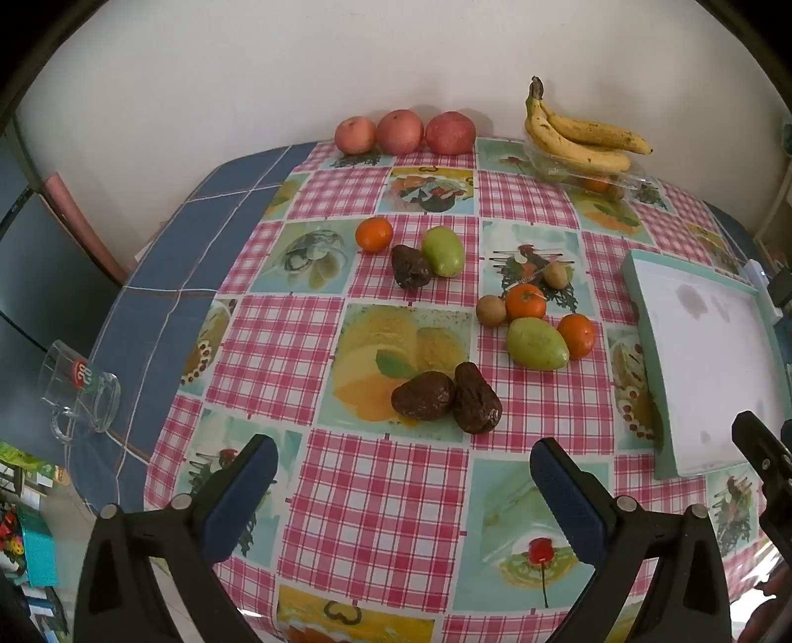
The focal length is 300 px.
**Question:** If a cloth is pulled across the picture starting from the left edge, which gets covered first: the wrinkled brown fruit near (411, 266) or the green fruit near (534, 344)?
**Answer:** the wrinkled brown fruit

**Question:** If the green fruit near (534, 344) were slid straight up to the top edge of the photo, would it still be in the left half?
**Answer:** no

